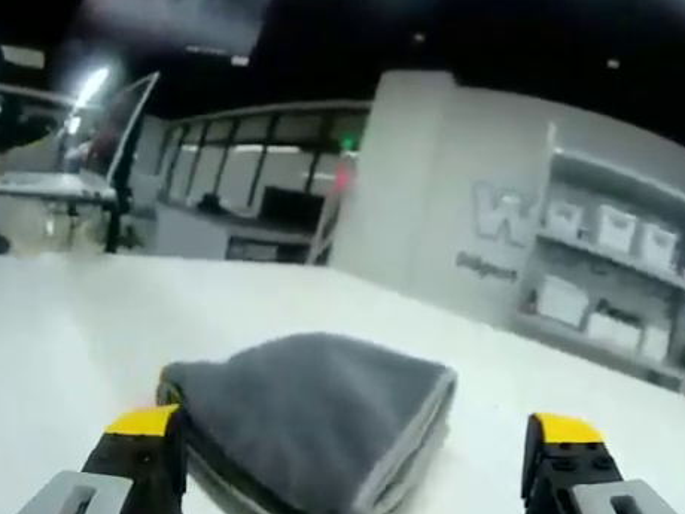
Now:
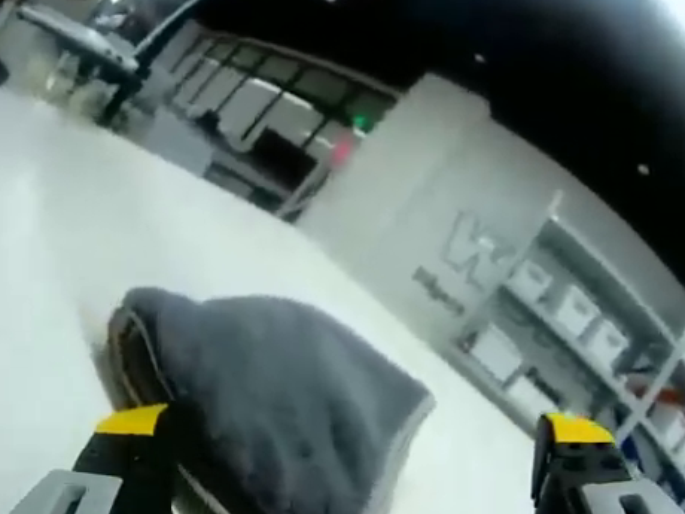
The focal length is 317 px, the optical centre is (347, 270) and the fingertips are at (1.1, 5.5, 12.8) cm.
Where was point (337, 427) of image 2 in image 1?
[340, 419]
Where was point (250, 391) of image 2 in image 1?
[263, 412]
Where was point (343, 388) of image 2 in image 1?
[347, 387]
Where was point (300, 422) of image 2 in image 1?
[307, 424]
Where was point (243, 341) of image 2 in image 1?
[257, 378]
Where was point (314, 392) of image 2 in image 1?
[322, 398]
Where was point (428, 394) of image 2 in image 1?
[444, 369]
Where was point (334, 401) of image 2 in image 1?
[339, 400]
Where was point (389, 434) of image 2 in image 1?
[408, 416]
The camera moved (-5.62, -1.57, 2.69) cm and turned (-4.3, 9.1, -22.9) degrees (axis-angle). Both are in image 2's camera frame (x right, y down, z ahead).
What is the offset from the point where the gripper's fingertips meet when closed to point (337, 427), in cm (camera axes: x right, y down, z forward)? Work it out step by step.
Same point in image 1: (340, 419)
Lens distortion: noticeable, but triangulation still works here
Corrected for the turn = (340, 419) rotated by (4.3, -9.1, 22.9) degrees = (238, 371)
Parallax in x = 238 − 337 = -99 px
Pixels from centre = 238 − 347 = -109 px
Depth = (focal length × move right − pixels from centre × move ahead) / parallax = (317 × (-5.62) − (-109) × 2.69) / (-99) = (-1781.54 − (-293.21)) / (-99) = -1488.33 / (-99) = 15.0 cm
Right of the camera ≈ -0.5 cm
Down from the camera ≈ 8.1 cm
From the fingertips = (right, down, depth) − fingertips = (-0.5, 8.1, 15.0) − (1.1, 5.5, 12.8) = (-1.6, 2.6, 2.2) cm
Would closing now pinch that exact spot? no
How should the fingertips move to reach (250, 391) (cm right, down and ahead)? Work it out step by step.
Same point in image 1: (263, 412)
Lens distortion: too large to triangulate
Depth by eye ≈ 13.4 cm
Right of the camera ≈ -4.5 cm
Down from the camera ≈ 5.6 cm
From the fingertips = (right, down, depth) − fingertips = (-4.5, 5.6, 13.4) − (1.1, 5.5, 12.8) = (-5.6, 0.1, 0.6) cm
Would closing now pinch that exact spot? no
